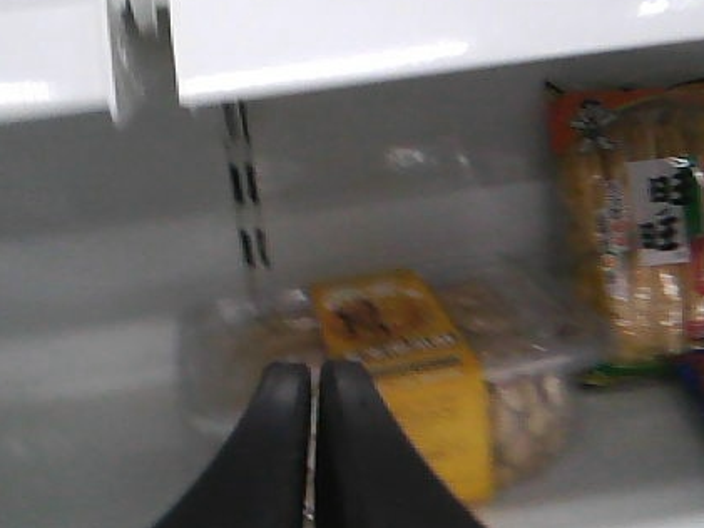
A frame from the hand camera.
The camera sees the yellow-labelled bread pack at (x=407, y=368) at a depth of 43 centimeters.
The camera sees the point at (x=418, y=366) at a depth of 43 centimeters.
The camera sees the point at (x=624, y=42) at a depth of 21 centimeters.
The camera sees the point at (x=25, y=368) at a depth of 63 centimeters.
